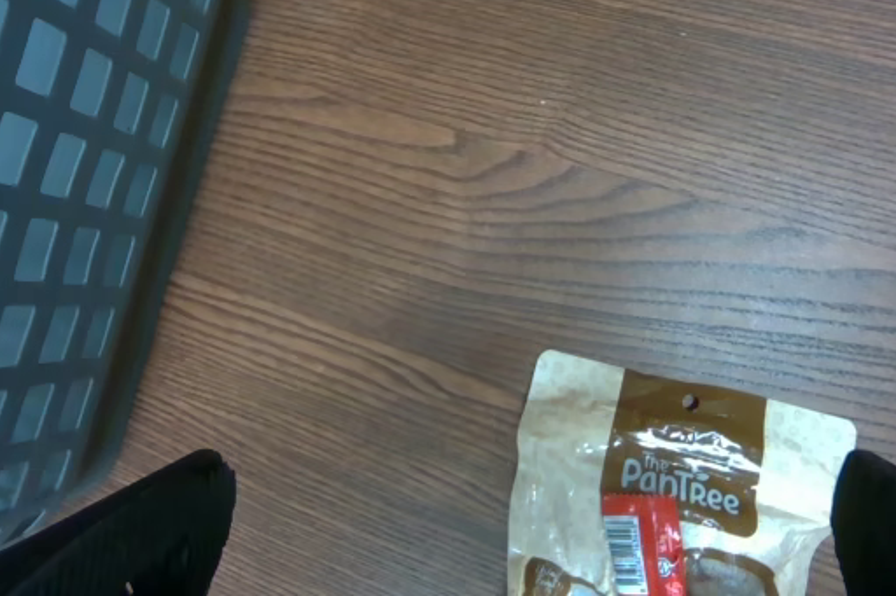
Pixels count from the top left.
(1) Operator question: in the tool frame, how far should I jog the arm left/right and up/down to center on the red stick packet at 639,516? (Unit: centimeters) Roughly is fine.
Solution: 5 cm right, 14 cm down
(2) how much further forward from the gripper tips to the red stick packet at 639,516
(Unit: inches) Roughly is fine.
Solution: about 5 in
